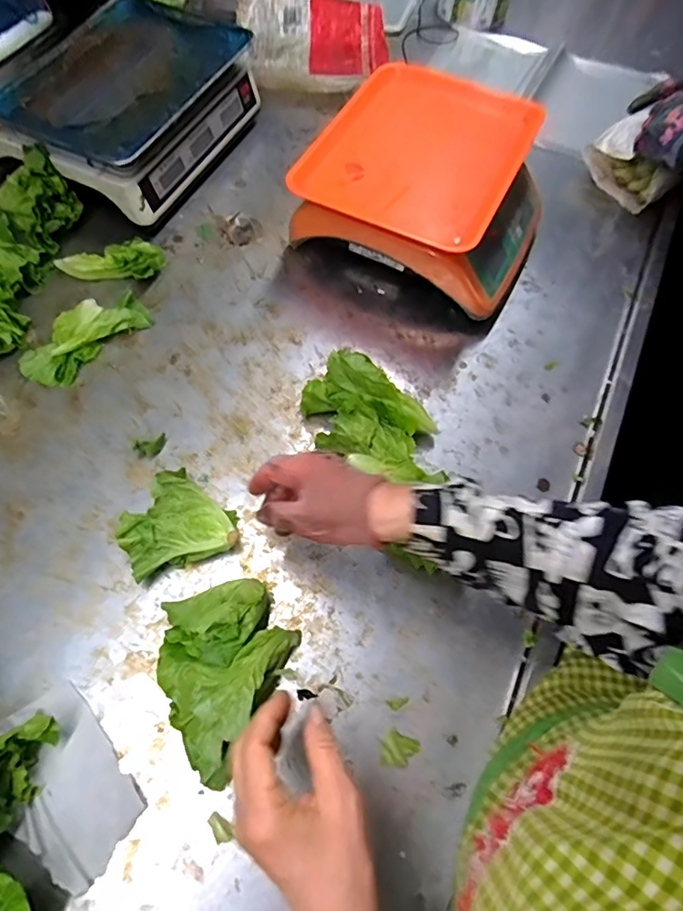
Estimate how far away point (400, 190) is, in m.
0.577
